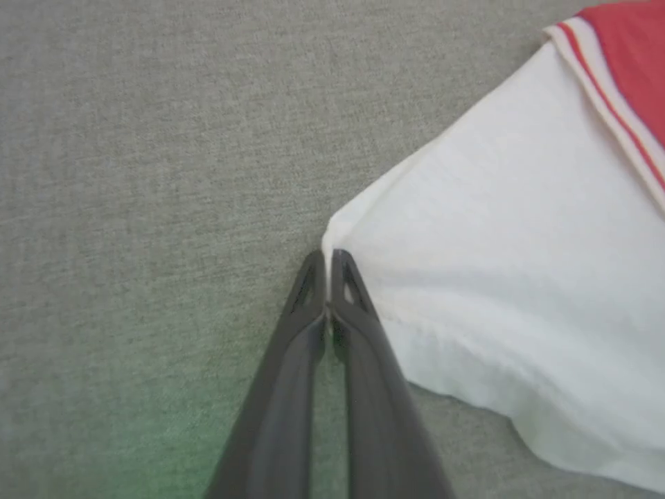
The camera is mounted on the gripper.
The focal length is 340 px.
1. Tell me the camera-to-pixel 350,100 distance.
About 11.0 cm
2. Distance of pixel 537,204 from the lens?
About 10.8 cm
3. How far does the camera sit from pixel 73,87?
About 10.9 cm
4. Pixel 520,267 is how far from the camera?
About 10.1 cm
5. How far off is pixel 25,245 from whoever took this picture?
About 9.5 cm
